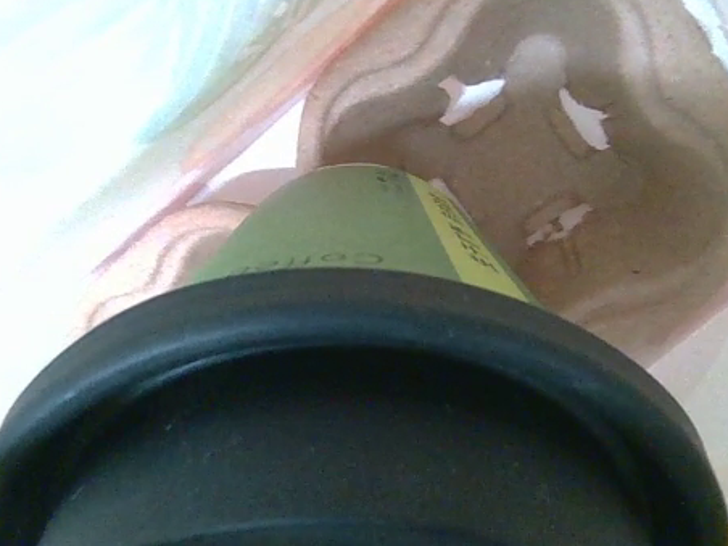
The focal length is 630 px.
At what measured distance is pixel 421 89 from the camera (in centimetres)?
15.4

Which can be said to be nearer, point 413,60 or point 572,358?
point 572,358

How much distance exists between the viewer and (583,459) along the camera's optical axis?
0.192 feet

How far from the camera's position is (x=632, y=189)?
0.16 metres

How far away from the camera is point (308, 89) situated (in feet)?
0.52

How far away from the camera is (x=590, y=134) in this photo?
0.522ft

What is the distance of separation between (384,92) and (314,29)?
2.3 centimetres

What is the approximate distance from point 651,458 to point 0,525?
66mm

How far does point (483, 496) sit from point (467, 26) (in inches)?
5.01

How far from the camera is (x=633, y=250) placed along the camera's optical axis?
6.63 inches

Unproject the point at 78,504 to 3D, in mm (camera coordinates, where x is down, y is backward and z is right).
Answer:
(21, -57, -26)

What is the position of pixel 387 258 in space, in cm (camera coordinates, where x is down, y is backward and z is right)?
(-0.2, -7.6, 0.3)

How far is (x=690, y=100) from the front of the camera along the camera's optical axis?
0.504 feet

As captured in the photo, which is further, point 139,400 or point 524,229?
point 524,229

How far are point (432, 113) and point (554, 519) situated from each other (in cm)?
12.1

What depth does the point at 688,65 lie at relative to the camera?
0.15 metres

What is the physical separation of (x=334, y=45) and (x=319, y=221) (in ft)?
0.26

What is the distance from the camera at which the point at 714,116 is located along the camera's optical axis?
0.509 ft

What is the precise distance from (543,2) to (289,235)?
98 mm

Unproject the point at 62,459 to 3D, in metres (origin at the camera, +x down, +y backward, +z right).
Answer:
(0.019, -0.063, -0.031)
